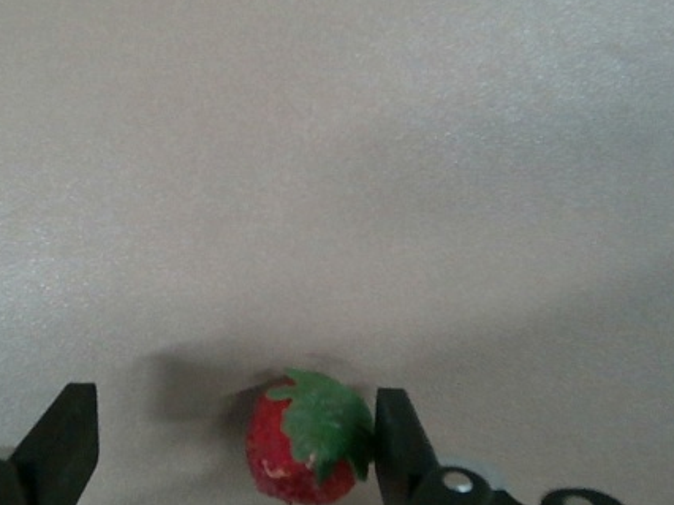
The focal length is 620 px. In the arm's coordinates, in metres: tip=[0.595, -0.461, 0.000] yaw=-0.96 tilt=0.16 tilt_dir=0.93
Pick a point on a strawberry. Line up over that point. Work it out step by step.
Strawberry: at (310, 425)
Where the gripper would land: (236, 426)
Gap right in the image ~ 0.021 m
Gap up in the image ~ 0.009 m
Image right, in the arm's axes = (cos(yaw), sin(yaw)) = (cos(-0.96), sin(-0.96)) = (0.574, -0.819)
Image up, in the arm's axes = (-sin(yaw), cos(yaw)) = (0.819, 0.574)
Move = gap right * image right + gap up * image up = 0.021 * (0.574, -0.819) + 0.009 * (0.819, 0.574) = (0.019, -0.012) m
Goal = tip + move = (0.595, -0.461) + (0.019, -0.012) = (0.614, -0.473) m
Distance to move = sqrt(0.019**2 + (-0.012)**2) = 0.022 m
Lined up before the move (within 0.02 m)? 0.022 >= 0.02, so no
